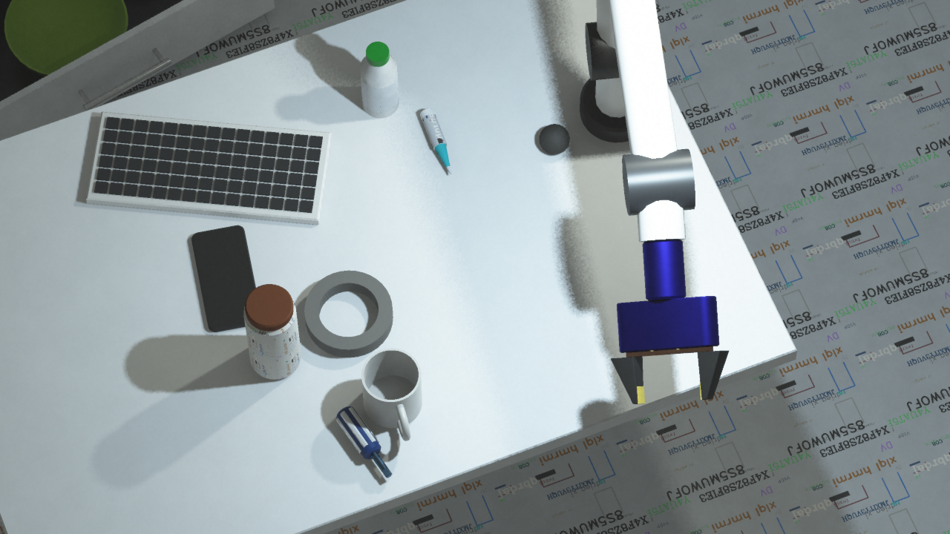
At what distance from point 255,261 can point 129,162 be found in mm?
215

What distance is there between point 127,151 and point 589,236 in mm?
607

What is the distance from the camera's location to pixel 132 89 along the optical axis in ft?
19.675

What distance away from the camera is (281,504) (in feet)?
15.372

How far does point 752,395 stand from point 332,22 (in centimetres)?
92.5

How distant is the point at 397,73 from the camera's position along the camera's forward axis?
4.874m

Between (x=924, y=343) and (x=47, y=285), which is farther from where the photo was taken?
(x=924, y=343)

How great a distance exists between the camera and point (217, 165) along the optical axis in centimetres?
488.6

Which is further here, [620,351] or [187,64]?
[187,64]

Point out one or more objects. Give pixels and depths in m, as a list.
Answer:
- ball (554, 139): 4.872 m
- phone (223, 275): 4.820 m

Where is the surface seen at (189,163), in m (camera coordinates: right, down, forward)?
(-0.368, -0.133, 4.884)

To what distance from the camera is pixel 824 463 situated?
5.694m

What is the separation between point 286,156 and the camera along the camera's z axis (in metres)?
4.887

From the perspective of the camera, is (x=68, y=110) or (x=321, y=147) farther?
(x=68, y=110)

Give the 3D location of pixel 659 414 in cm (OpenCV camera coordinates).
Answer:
(27.9, 22.3, 573.3)

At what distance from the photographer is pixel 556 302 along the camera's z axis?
480.8cm

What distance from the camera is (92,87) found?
590.8 cm

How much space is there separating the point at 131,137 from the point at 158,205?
10.6 cm
